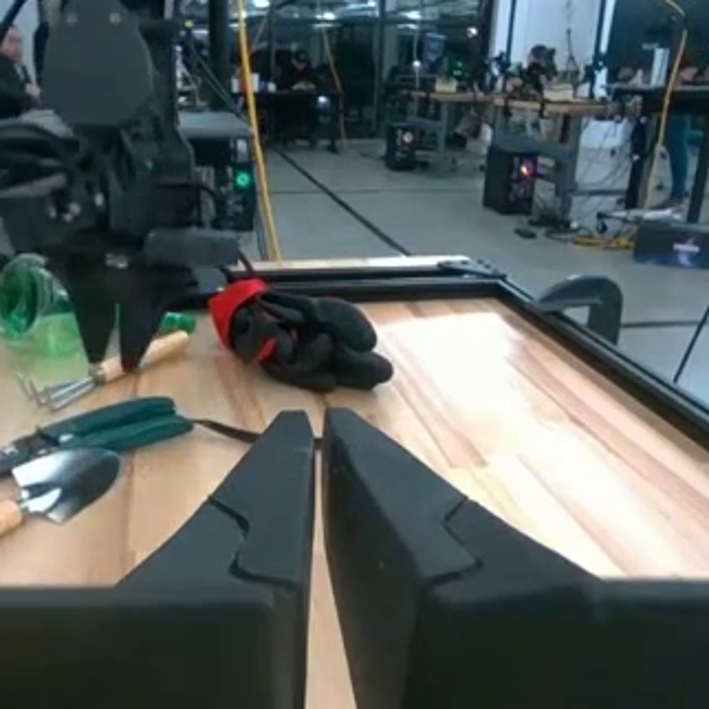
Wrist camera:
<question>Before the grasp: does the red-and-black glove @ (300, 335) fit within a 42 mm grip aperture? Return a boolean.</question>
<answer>false</answer>
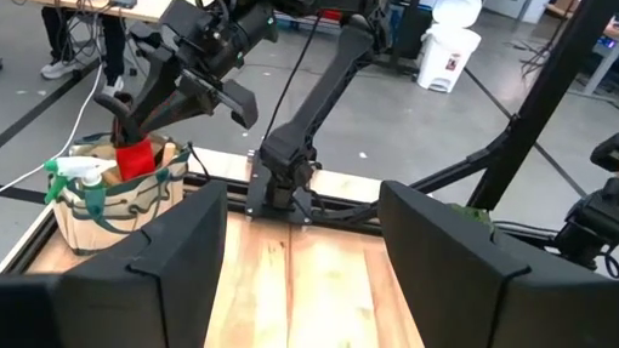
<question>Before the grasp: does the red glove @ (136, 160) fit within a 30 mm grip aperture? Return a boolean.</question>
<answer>false</answer>
